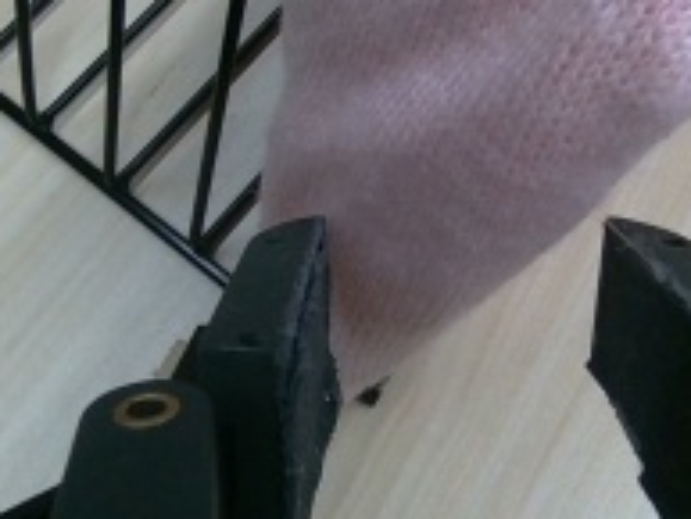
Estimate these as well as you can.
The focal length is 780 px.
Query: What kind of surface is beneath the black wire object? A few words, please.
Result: A pale wood-grain surface
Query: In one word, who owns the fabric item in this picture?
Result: Unknown
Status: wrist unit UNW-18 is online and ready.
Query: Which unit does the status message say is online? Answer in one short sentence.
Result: The status message says unit UNW-18 is online.
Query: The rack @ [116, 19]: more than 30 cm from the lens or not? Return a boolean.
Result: False
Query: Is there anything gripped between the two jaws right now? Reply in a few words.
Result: Nothing appears gripped; the jaws are open.
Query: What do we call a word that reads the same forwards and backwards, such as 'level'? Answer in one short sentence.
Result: Such a word is called a palindrome.
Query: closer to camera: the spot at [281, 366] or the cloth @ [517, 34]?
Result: The spot at [281, 366]
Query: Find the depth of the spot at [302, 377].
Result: 8.2 cm
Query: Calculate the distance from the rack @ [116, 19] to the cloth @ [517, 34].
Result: 11.7 cm
